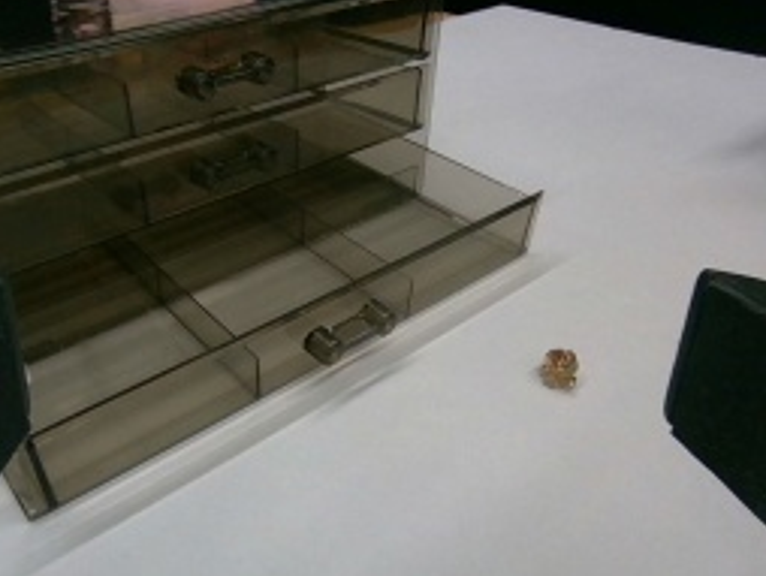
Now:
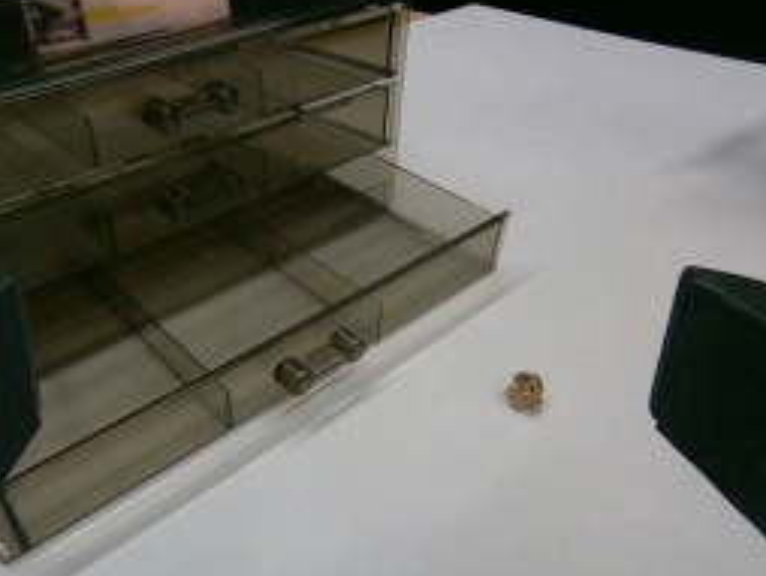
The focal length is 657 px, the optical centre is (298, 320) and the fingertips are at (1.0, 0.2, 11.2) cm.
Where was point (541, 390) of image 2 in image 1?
[575, 367]
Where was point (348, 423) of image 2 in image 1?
[378, 396]
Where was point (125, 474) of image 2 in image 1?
[152, 438]
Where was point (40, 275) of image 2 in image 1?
[71, 242]
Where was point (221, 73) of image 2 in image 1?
[255, 45]
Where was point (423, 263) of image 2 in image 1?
[455, 240]
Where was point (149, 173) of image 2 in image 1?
[182, 142]
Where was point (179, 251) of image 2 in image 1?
[207, 231]
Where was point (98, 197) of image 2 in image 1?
[130, 164]
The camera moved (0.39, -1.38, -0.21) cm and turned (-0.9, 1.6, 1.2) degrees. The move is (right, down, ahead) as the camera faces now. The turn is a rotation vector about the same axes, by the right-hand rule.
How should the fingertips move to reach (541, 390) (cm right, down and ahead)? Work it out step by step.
Same point in image 1: (575, 367)
Lens distortion: small
With the camera's turn undone = (575, 367) rotated by (0.9, -1.6, -1.2) degrees = (554, 351)
Disparity in y = 351 − 390 = -39 px
Pixels from centre = 351 − 320 = 31 px
Depth = (focal length × move down − pixels from centre × move ahead) ÷ disparity = (657 × (-1.38) − 31 × (-0.21)) ÷ (-39) = (-906.66 − (-6.51)) ÷ (-39) = -900.15 ÷ (-39) = 23.1 cm
Right of the camera = (x − centre x) × depth ÷ focal length = (541 − 298) × 23.1 ÷ 657 = 8.5 cm
Down from the camera = (y − centre y) × depth ÷ focal length = (390 − 320) × 23.1 ÷ 657 = 2.5 cm
From the fingertips = (right, down, depth) − fingertips = (8.5, 2.5, 23.1) − (1.0, 0.2, 11.2) = (7.5, 2.3, 11.9) cm
Between the fingers? no
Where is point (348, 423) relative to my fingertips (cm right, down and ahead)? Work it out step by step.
Same point in image 1: (378, 396)
Lens distortion: small
With the camera's turn undone = (378, 396) rotated by (0.9, -1.6, -1.2) degrees = (361, 384)
Disparity in y = 384 − 423 = -39 px
Pixels from centre = 384 − 320 = 64 px
Depth = (focal length × move down − pixels from centre × move ahead) ÷ disparity = (657 × (-1.38) − 64 × (-0.21)) ÷ (-39) = (-906.66 − (-13.44)) ÷ (-39) = -893.22 ÷ (-39) = 22.9 cm
Right of the camera = (x − centre x) × depth ÷ focal length = (348 − 298) × 22.9 ÷ 657 = 1.7 cm
Down from the camera = (y − centre y) × depth ÷ focal length = (423 − 320) × 22.9 ÷ 657 = 3.6 cm
From the fingertips = (right, down, depth) − fingertips = (1.7, 3.6, 22.9) − (1.0, 0.2, 11.2) = (0.7, 3.4, 11.7) cm
Between the fingers? no
